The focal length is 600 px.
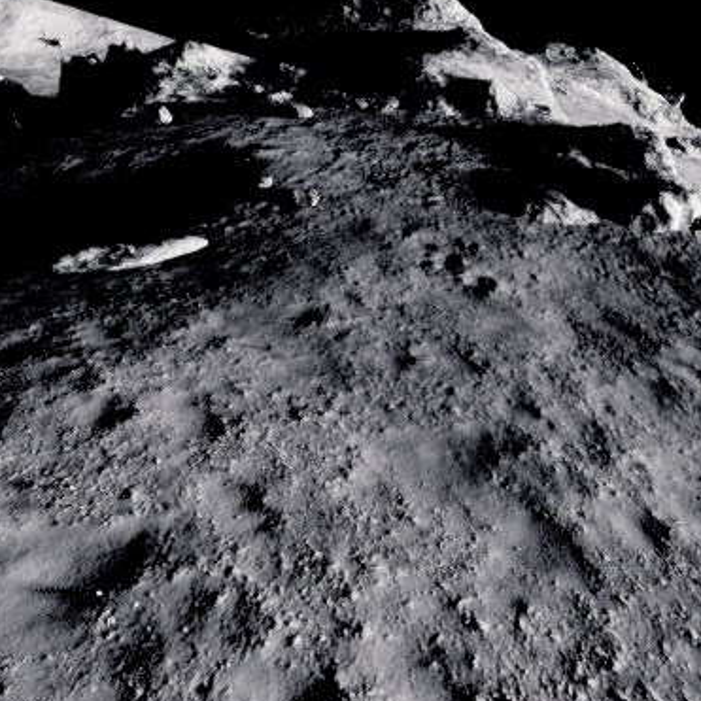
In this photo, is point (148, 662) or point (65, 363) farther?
point (65, 363)

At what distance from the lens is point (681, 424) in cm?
835

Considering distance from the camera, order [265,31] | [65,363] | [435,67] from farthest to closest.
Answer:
1. [265,31]
2. [435,67]
3. [65,363]

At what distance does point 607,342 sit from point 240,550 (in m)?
8.21

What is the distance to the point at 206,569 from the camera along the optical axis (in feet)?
15.3

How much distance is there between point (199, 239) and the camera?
1294cm

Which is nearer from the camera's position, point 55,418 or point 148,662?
point 148,662

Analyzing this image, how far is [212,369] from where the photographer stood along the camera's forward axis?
314 inches

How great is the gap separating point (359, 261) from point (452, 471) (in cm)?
697

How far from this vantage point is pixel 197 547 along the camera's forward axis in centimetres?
489

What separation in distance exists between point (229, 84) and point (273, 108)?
533 cm

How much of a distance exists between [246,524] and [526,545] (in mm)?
2632

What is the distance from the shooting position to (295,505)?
559 cm

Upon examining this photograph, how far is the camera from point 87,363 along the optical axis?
7.60m

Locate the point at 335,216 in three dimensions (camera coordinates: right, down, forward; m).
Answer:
(-0.37, -3.18, 15.47)

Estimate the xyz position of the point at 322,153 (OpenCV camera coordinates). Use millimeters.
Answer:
(-934, -6314, 21126)

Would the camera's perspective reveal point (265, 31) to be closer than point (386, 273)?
No

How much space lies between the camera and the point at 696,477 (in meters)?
7.12

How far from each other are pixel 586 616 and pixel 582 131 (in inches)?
960

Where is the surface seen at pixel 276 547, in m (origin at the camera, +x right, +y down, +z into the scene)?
(-0.64, 1.70, 5.02)

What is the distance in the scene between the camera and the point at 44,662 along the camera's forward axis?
3696mm

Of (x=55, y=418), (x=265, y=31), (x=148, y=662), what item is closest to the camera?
(x=148, y=662)

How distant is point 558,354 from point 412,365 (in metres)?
2.70
